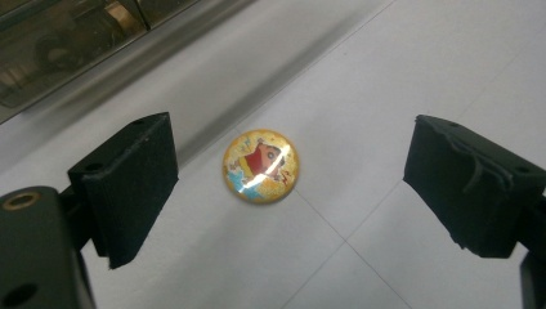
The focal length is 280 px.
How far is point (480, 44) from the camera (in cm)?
20.1
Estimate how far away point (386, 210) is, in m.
0.156
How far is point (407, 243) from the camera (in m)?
0.150
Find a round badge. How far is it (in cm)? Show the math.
Pixel: (260, 157)
Endpoints: (223, 166), (298, 166)
Span in pixels = 298 - 223 = 75 px
Actual span ≈ 4.2 cm
Depth = focal length * actual span / span in pixels = 280 * 4.2 / 75 = 15.7 cm
